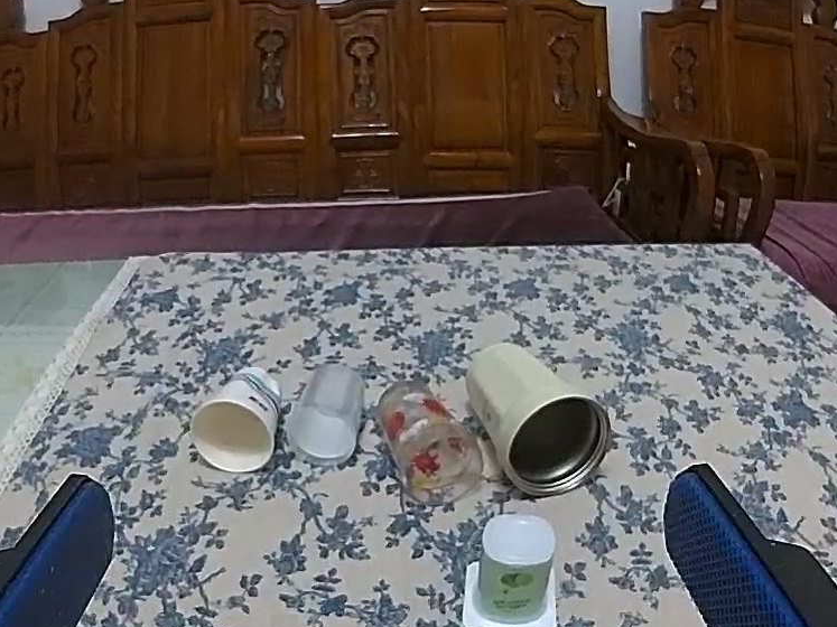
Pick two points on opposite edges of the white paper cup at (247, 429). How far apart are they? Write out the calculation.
True size ≈ 6.9 cm
Edge pixels: (216, 394), (272, 456)
Size in pixels = √((272 - 216)² + (456 - 394)²) = 84 px
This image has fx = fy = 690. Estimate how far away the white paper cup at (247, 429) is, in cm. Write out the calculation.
Depth = focal length × true size / size in pixels = 690 × 6.9 / 84 = 56.7 cm
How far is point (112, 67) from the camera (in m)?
1.580
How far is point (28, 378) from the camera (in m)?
0.694
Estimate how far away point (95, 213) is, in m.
1.574
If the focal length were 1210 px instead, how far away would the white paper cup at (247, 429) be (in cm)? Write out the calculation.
Depth = focal length × true size / size in pixels = 1210 × 6.9 / 84 = 99.4 cm
